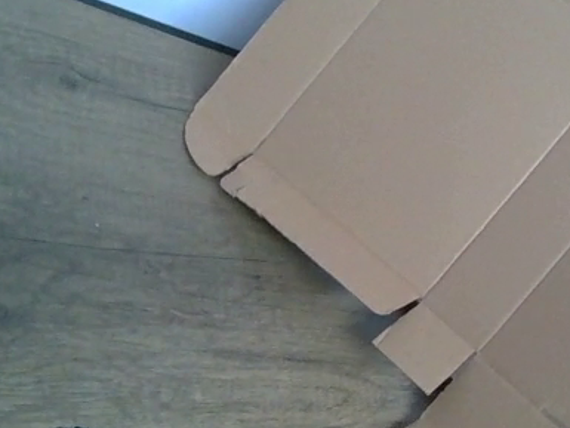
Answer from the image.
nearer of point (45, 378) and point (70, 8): Point (45, 378).
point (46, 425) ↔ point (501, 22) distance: 41.2 cm.
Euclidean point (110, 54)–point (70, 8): 4.8 cm.
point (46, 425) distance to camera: 30.3 cm.
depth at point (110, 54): 48.0 cm.
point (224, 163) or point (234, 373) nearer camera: Point (234, 373).
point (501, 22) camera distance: 44.5 cm.
